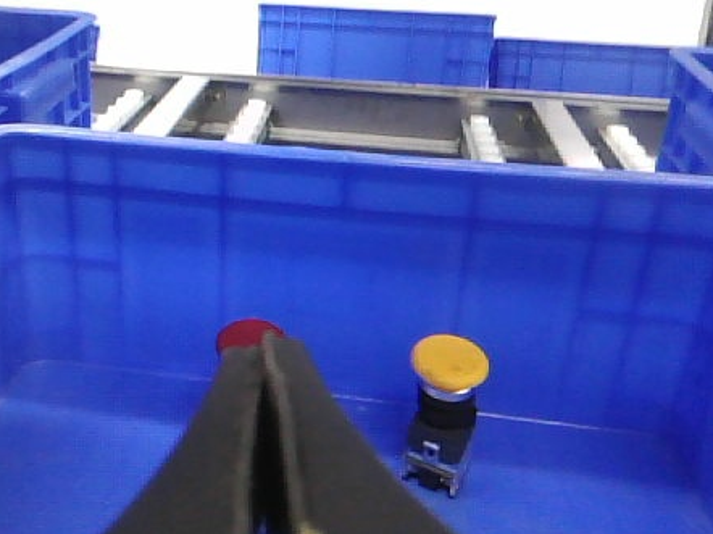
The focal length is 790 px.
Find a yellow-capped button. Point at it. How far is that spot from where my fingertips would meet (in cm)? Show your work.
Where the fingertips would meet: pixel (268, 404), depth ≈ 11.7 cm
Yellow-capped button: pixel (449, 362), depth ≈ 40.5 cm
Forward = object depth − fingertip depth = 40.5 − 11.7 = 28.8 cm
Right of the fingertips ≈ 9.9 cm
Down from the fingertips ≈ 5.7 cm
Total distance = √(forward² + right² + down²) = √(28.8² + 9.9² + 5.7²) = 31.0 cm
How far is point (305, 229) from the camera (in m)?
0.455
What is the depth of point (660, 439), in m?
0.467
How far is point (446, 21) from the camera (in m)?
1.460
